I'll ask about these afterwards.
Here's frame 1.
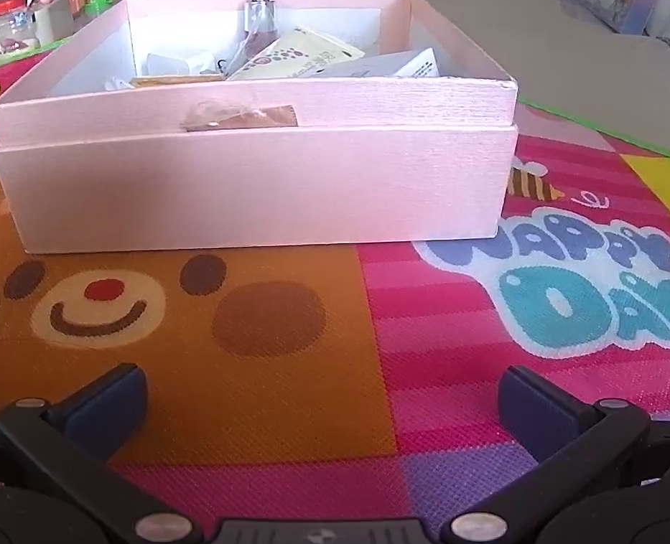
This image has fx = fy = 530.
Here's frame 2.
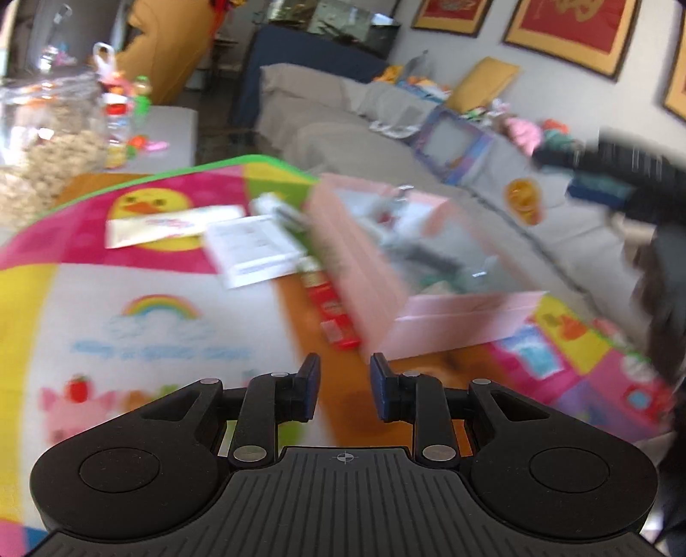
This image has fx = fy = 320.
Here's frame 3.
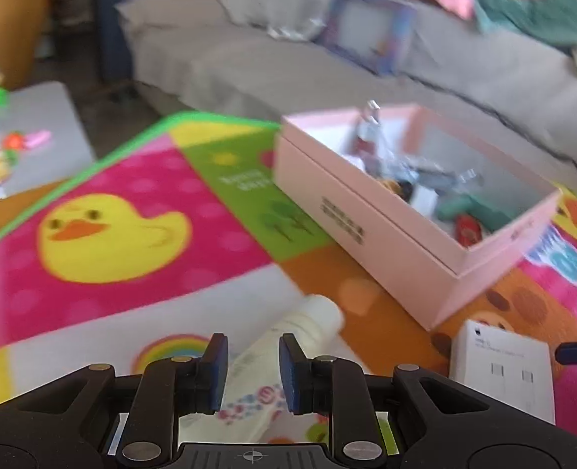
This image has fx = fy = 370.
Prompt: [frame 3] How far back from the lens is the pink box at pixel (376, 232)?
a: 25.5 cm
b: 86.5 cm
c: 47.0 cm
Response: a

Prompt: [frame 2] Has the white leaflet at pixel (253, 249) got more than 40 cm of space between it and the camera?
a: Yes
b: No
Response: b

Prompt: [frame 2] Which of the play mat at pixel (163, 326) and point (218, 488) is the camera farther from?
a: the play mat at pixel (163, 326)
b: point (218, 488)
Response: a

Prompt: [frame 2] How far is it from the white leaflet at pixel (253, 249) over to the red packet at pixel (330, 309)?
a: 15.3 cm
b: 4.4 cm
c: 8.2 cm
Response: c

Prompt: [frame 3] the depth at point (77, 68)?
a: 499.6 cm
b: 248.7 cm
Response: b

